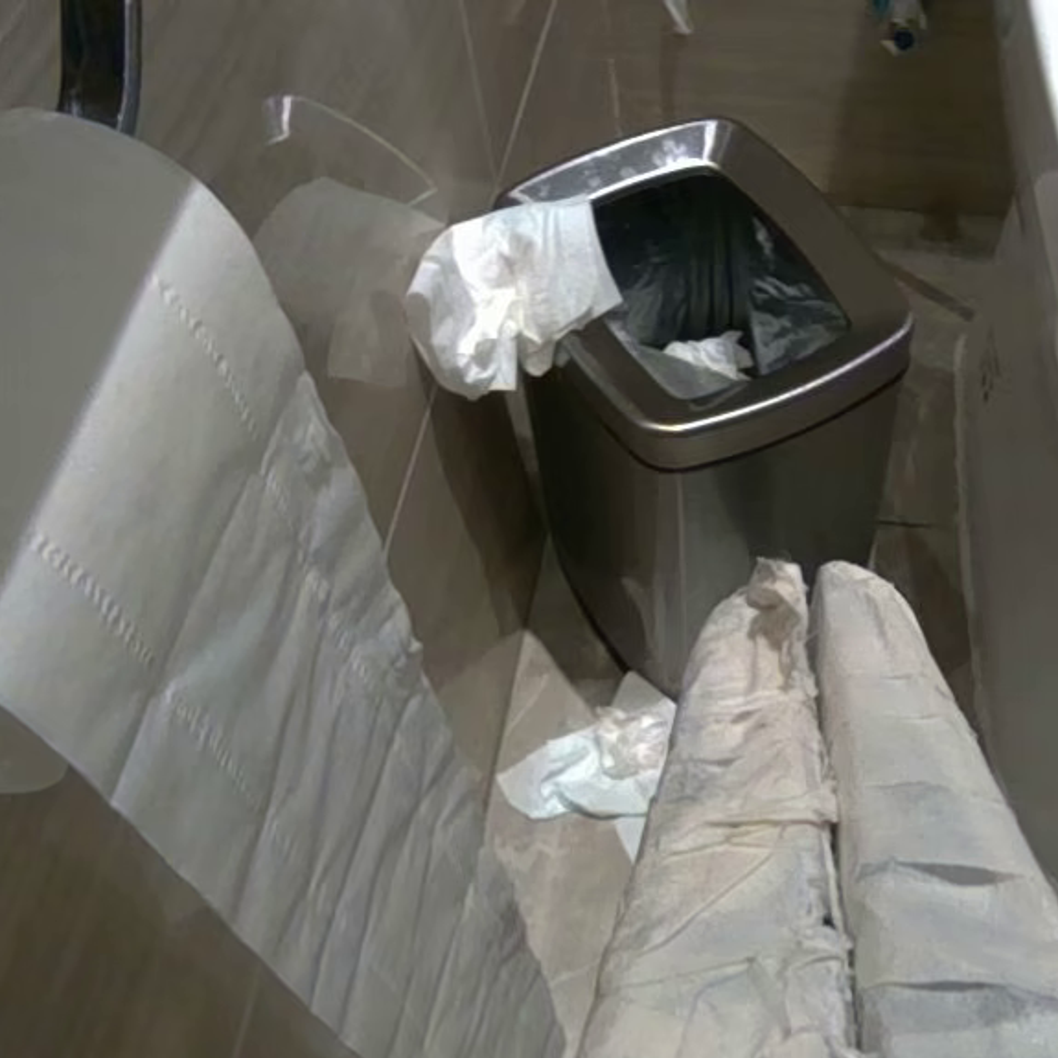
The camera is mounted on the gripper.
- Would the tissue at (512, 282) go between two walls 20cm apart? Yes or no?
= Yes.
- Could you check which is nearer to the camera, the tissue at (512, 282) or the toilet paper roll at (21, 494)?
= toilet paper roll
